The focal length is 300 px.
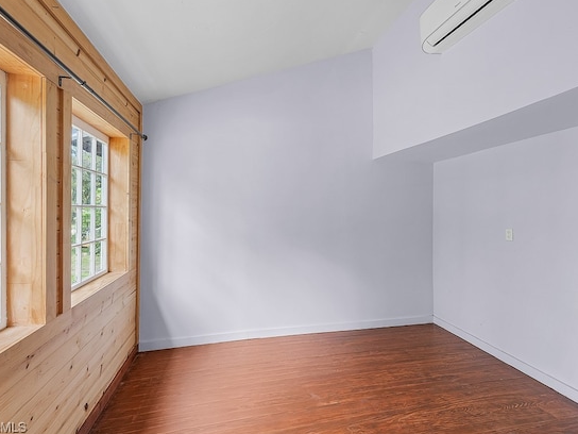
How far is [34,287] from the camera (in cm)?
145

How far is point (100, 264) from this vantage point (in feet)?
8.44

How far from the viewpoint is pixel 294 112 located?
3369 millimetres

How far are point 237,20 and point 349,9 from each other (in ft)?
3.37

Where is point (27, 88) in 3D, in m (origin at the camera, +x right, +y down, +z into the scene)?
(-1.22, -0.60, 1.43)

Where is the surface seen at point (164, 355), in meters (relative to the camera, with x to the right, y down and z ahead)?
(-1.19, 1.33, 2.96)

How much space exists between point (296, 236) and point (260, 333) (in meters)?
1.12

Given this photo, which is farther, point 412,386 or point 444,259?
point 444,259

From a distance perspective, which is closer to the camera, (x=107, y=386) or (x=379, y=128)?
(x=107, y=386)

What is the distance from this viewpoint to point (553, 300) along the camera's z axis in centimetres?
238

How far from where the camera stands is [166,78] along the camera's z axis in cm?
258

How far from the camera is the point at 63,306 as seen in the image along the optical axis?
1.62 m

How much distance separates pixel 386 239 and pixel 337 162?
110 centimetres

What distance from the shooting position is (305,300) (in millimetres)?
3434

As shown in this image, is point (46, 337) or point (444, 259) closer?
point (46, 337)

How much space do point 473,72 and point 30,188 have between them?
273cm

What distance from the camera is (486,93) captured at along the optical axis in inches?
78.6

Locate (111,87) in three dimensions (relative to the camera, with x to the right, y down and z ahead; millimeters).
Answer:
(-1297, -944, 2230)

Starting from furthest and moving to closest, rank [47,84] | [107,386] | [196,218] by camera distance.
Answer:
[196,218] > [107,386] > [47,84]

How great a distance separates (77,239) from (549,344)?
3655 millimetres

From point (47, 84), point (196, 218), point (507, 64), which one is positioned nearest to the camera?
point (47, 84)

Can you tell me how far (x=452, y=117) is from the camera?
228 cm

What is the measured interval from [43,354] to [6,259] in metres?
0.48
